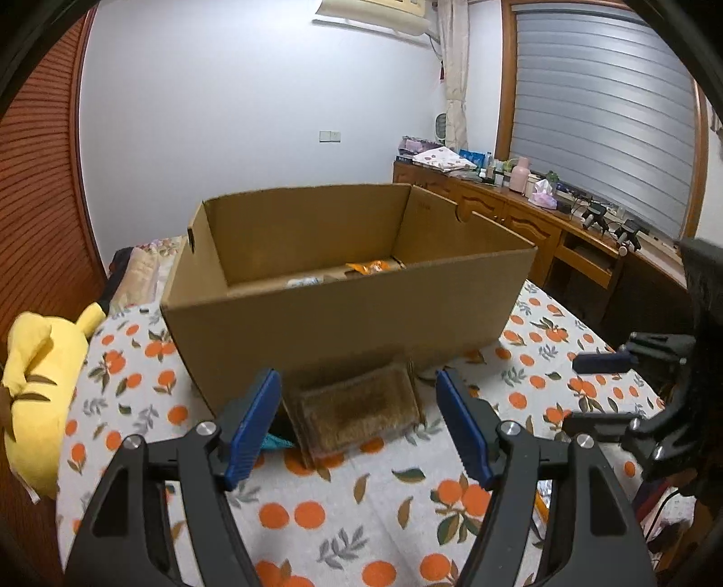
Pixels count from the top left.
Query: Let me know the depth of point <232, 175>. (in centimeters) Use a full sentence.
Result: The distance from the camera to point <232, 175> is 168.9 centimeters.
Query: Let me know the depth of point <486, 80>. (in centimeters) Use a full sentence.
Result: The distance from the camera to point <486, 80> is 144.0 centimeters.
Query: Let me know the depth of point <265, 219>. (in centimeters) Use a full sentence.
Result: The distance from the camera to point <265, 219> is 33.6 centimeters.
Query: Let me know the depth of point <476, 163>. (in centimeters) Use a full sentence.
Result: The distance from the camera to point <476, 163> is 171.6 centimeters.
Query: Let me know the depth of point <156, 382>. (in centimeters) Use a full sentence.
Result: The distance from the camera to point <156, 382> is 21.0 centimeters.
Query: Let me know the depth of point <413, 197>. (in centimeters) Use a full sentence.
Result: The distance from the camera to point <413, 197> is 39.4 centimeters.
